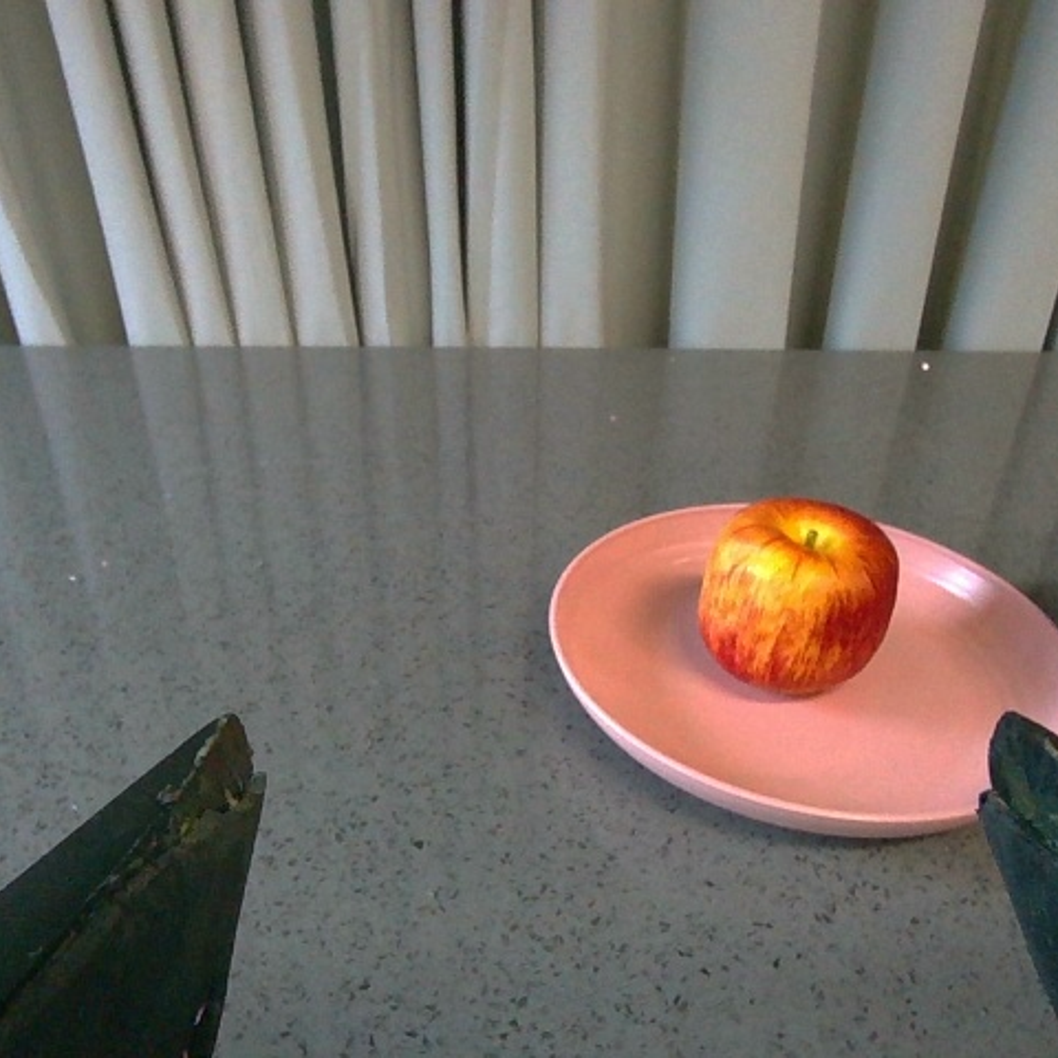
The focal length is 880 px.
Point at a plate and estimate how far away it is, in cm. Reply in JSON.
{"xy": [882, 754], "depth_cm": 30.7}
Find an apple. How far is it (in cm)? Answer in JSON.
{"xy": [799, 594], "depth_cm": 29.8}
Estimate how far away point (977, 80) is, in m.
0.62
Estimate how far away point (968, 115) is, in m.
0.64
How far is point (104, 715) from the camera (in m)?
0.33
